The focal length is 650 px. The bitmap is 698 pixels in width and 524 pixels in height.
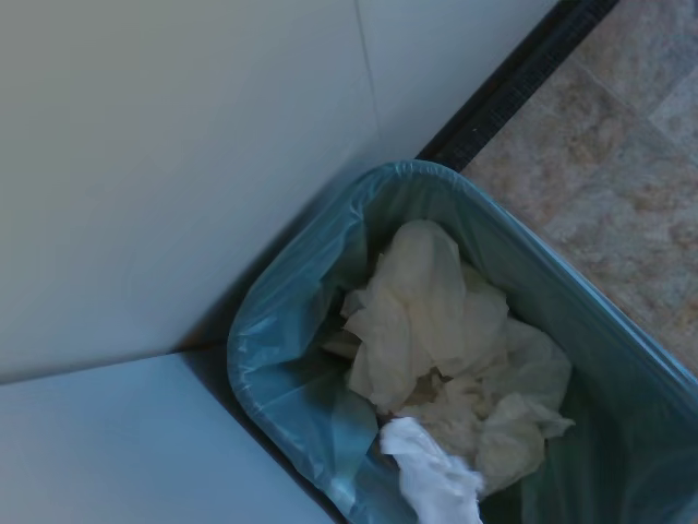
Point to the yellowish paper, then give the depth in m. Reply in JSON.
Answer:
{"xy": [431, 317], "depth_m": 0.689}

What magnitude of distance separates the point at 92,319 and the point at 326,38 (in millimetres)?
191

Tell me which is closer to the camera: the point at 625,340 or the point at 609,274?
the point at 625,340

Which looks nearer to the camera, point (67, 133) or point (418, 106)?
point (67, 133)

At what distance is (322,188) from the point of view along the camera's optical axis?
0.521 metres

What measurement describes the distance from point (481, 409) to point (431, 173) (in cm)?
31.9

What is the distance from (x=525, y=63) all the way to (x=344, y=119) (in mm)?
511

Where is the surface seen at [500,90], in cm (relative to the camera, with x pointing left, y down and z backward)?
(-18.5, -23.0, -85.8)

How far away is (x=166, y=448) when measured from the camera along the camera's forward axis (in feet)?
1.349

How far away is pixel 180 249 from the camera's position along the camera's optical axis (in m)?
0.371

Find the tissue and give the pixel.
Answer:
(431, 477)

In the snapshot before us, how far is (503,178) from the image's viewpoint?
2.877 feet

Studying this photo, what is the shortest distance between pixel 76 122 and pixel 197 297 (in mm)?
268

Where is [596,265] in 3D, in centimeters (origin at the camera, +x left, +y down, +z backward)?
(-31.4, 0.0, -86.7)

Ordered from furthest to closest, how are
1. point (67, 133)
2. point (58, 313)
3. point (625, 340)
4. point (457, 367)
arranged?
point (457, 367)
point (625, 340)
point (58, 313)
point (67, 133)

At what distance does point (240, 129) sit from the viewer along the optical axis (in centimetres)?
31.6

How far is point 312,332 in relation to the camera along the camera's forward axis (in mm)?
603

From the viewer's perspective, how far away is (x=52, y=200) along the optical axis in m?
0.238

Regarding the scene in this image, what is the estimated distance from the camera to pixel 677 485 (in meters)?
0.556
